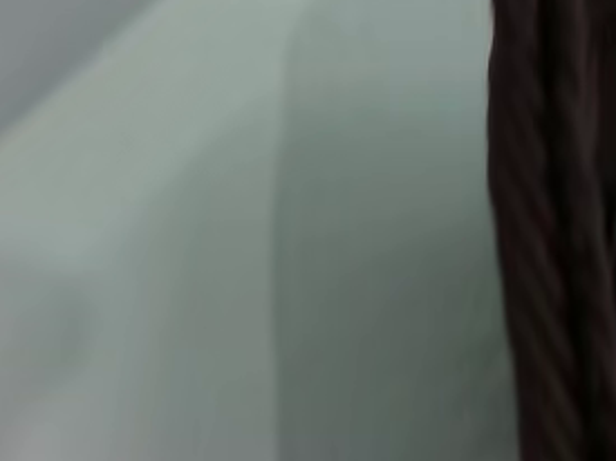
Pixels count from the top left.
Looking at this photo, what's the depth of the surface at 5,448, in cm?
About 34.8cm.
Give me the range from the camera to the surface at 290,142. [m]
About 0.391m.
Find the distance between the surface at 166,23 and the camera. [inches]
About 15.5in.
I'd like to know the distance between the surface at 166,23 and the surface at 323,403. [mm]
About 120mm.
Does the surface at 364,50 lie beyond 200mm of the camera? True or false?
True.
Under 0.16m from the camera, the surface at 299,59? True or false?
False.
